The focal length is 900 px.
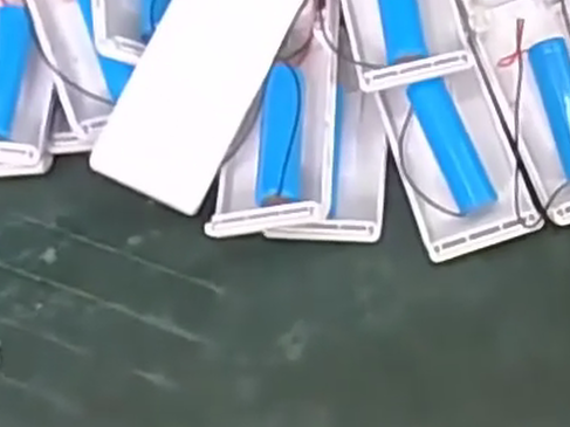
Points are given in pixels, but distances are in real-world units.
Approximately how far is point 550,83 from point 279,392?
139 mm

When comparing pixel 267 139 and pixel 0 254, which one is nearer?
pixel 267 139

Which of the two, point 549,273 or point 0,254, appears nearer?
point 549,273

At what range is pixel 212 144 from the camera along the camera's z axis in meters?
0.305

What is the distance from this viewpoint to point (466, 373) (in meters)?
0.286

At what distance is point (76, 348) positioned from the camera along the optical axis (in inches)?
12.13

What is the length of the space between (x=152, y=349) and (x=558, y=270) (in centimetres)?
13.6

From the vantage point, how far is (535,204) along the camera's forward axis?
29.9 cm

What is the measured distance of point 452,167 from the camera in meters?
0.302

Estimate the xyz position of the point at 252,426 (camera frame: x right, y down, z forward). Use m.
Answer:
(-0.009, 0.066, 0.290)

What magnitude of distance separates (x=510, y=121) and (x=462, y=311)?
70 mm

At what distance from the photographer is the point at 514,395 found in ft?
0.921

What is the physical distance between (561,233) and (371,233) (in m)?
0.064

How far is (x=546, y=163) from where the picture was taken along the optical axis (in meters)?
0.304

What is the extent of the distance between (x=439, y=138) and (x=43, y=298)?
0.474 ft

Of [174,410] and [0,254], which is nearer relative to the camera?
[174,410]

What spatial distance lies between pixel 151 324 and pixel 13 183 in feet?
0.253

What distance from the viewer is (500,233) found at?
295 mm

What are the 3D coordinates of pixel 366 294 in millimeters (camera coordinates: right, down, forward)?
(28, 27, 302)

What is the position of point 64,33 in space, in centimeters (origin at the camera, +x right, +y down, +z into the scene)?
(-7.9, -6.5, 33.1)

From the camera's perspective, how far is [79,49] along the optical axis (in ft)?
1.086
